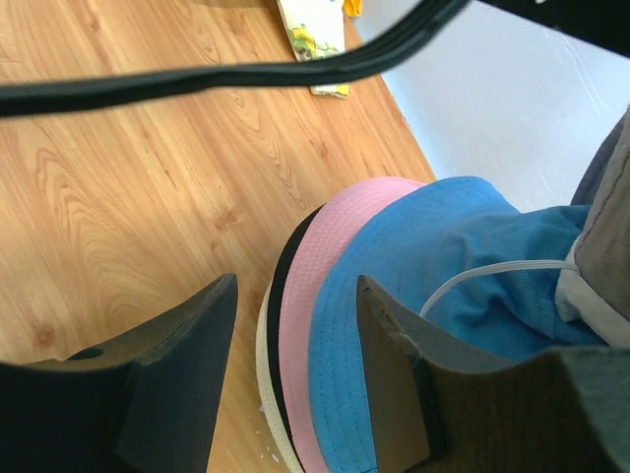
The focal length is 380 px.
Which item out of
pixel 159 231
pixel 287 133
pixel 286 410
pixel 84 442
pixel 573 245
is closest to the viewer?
pixel 84 442

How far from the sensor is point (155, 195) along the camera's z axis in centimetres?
32.6

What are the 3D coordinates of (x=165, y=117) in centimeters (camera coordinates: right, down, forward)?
(-13.7, -10.9, 35.8)

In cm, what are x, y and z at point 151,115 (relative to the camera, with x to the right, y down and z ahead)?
(-14.8, -10.8, 34.8)

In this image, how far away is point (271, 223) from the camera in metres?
0.396

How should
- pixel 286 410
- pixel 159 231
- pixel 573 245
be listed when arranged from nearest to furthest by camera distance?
pixel 573 245
pixel 286 410
pixel 159 231

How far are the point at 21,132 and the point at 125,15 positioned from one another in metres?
0.169

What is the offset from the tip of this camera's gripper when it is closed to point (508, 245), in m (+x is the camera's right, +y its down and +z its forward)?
(0.094, -0.014, 0.020)

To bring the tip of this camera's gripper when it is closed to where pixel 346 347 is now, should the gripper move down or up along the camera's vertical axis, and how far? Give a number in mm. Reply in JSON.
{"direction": "down", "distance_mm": 41}

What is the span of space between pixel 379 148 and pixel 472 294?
437mm

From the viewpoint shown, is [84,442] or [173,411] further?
[173,411]

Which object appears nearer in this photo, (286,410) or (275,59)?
(286,410)

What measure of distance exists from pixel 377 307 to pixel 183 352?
0.053 m

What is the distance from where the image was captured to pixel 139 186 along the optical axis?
319mm

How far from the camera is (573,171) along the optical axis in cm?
55.9

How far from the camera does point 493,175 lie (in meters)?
0.629

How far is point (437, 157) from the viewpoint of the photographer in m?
0.676

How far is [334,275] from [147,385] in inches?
6.73

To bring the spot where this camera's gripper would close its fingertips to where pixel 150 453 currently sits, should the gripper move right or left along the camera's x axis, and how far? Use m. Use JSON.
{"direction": "left", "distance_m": 0.025}

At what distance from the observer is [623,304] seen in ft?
0.443

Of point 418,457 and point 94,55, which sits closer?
point 418,457

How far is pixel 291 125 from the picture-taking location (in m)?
0.468

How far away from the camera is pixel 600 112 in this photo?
20.35 inches

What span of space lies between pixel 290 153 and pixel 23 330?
0.306 metres

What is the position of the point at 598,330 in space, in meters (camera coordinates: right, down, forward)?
(0.107, 0.036, 0.141)

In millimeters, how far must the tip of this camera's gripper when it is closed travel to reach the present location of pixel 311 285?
123
